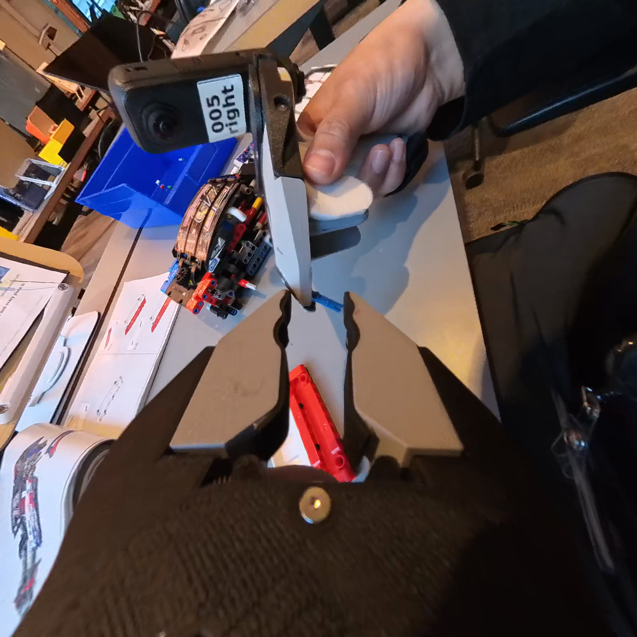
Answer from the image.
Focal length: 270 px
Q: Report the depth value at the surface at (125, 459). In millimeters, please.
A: 61 millimeters.
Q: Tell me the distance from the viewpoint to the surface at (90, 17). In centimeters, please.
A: 407.0 centimeters.
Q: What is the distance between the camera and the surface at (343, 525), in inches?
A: 1.9 inches.
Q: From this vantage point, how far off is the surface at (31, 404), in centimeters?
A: 48.4 centimeters.
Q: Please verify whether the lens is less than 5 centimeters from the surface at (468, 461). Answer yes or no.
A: No.
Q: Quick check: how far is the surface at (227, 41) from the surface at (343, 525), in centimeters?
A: 69.0 centimeters.
